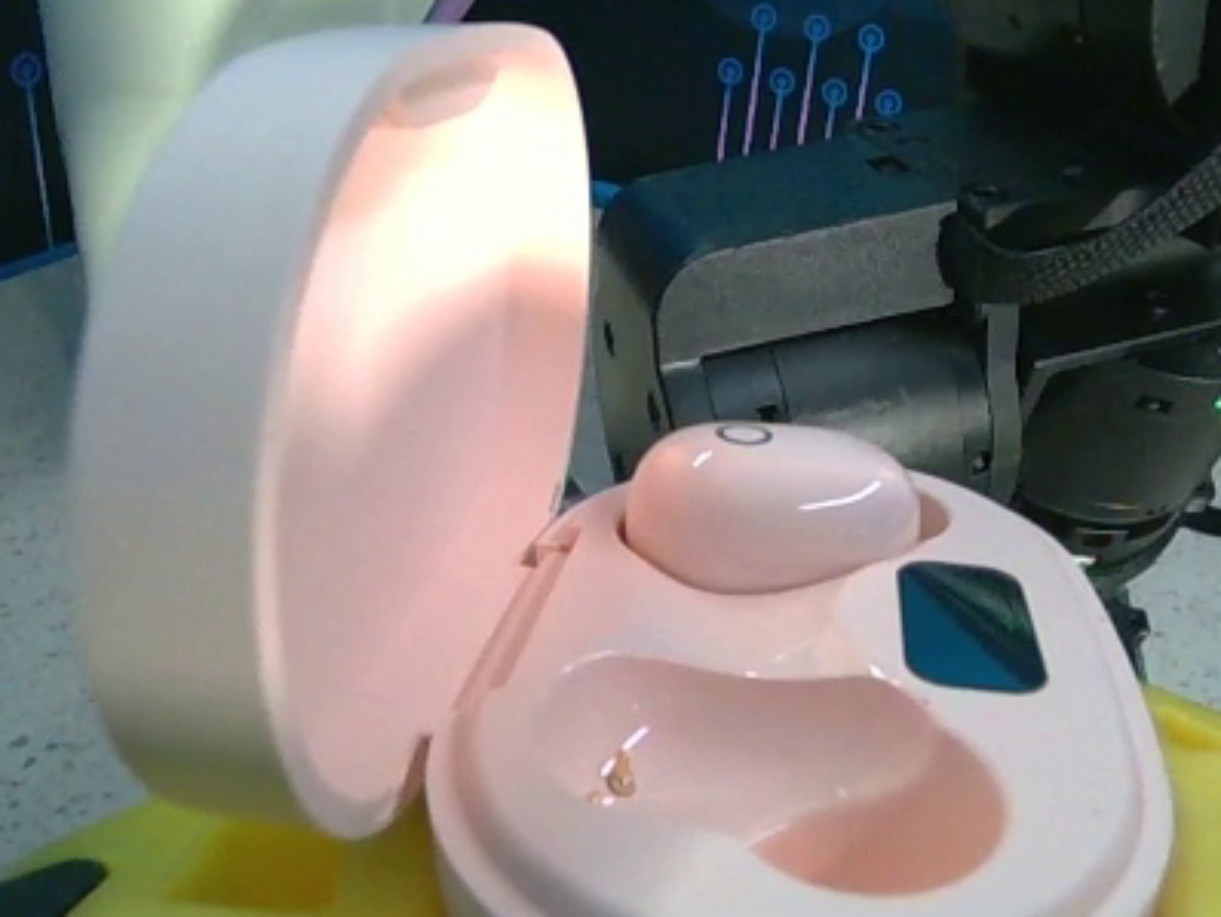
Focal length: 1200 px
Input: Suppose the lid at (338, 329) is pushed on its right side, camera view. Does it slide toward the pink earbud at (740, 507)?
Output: no
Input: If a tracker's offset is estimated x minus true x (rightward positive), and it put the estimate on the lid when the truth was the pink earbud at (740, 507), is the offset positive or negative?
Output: negative
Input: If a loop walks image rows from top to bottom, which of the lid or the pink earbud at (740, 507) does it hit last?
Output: the pink earbud
